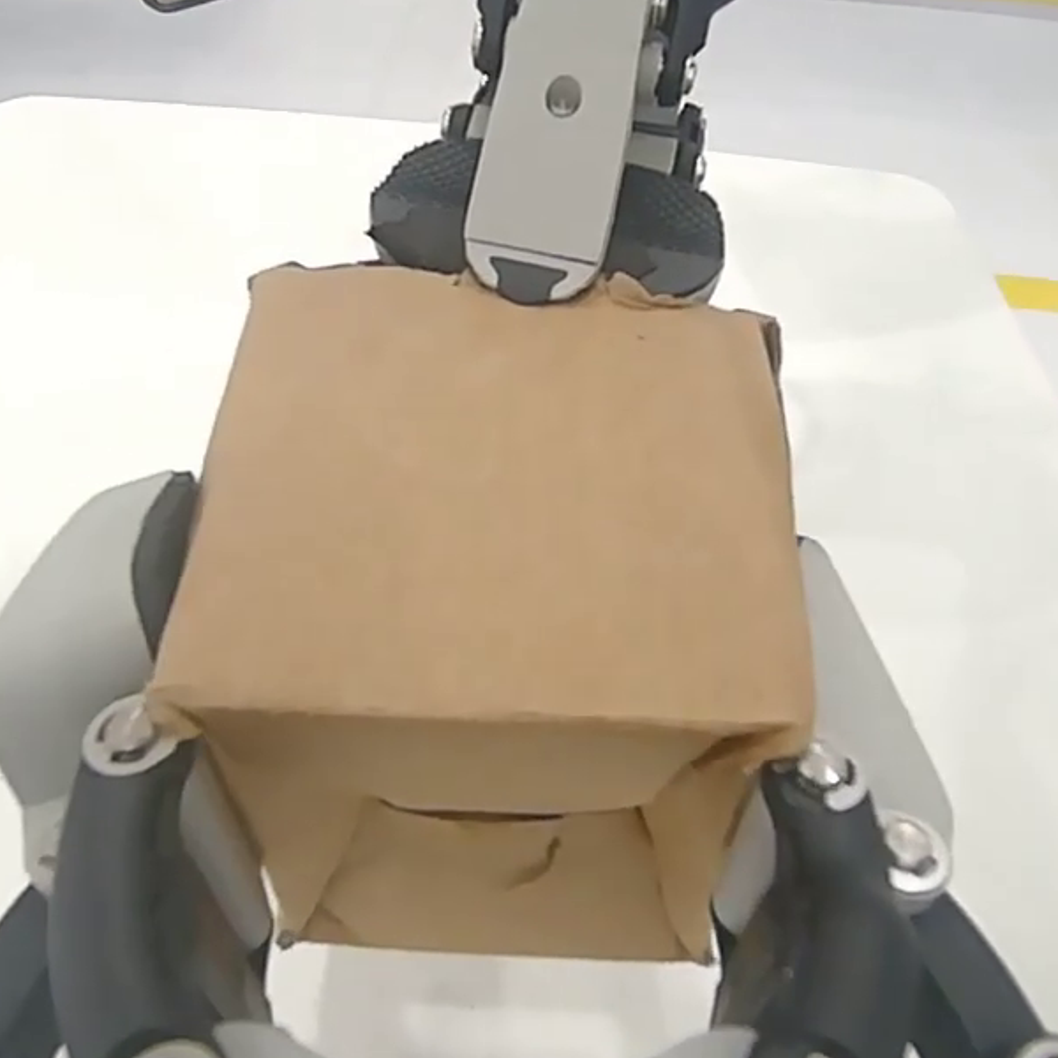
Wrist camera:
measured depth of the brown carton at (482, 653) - 8.9 cm
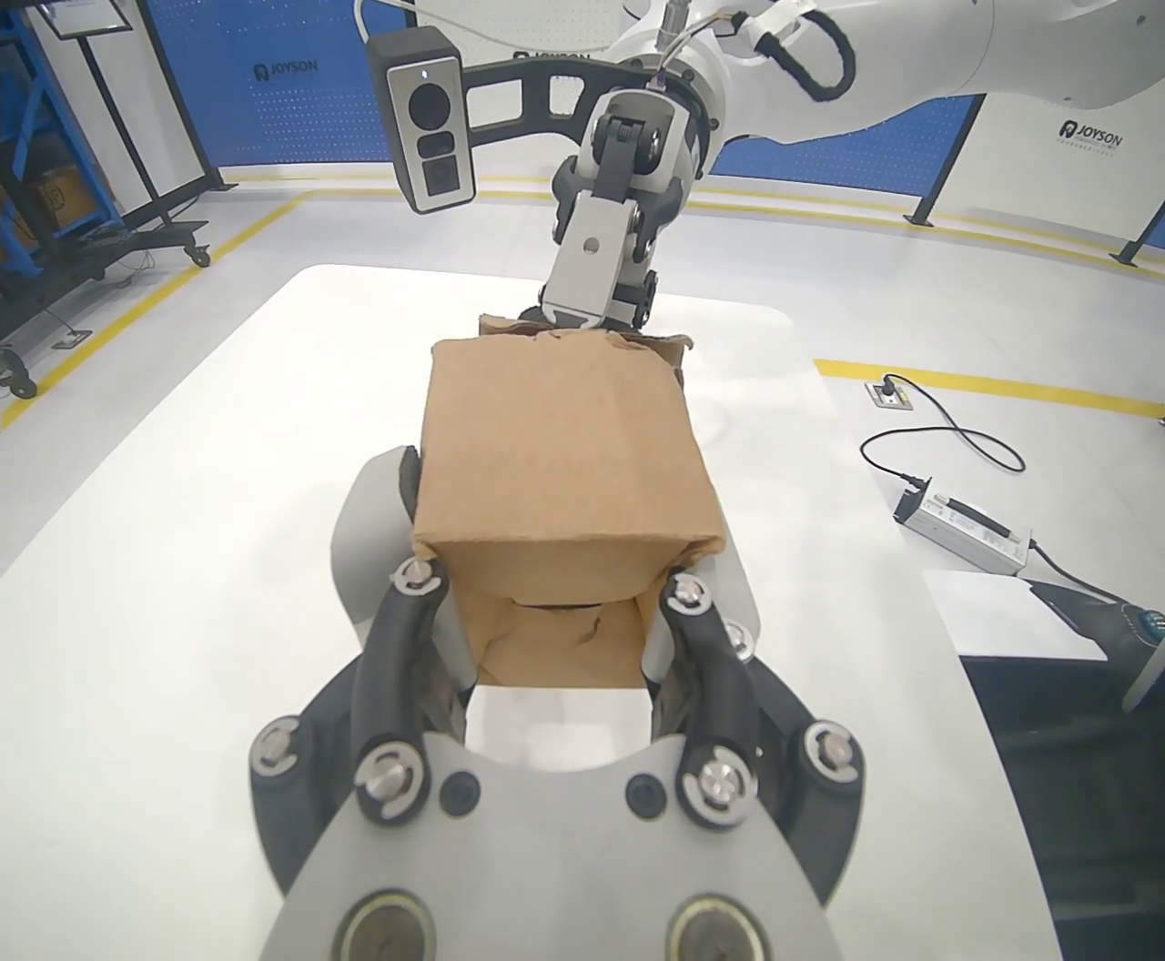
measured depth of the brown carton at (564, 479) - 9.8 cm
